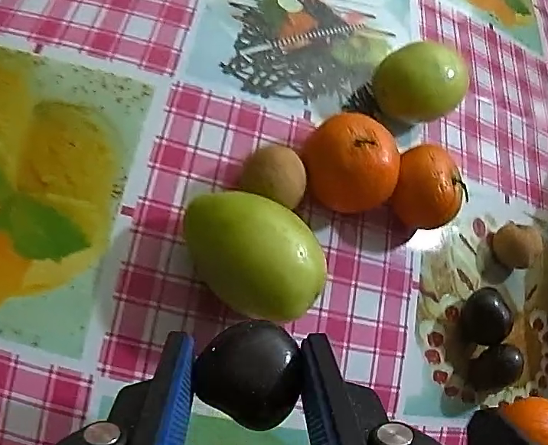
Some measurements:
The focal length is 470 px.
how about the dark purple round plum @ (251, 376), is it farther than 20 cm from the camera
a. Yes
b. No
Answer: b. No
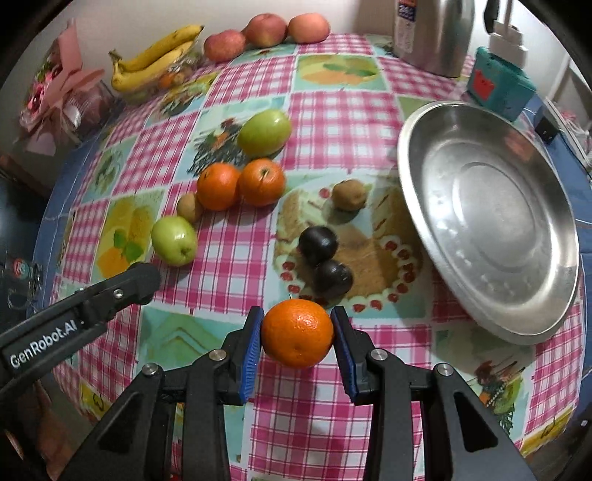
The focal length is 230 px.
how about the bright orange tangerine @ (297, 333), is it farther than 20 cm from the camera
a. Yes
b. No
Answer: b. No
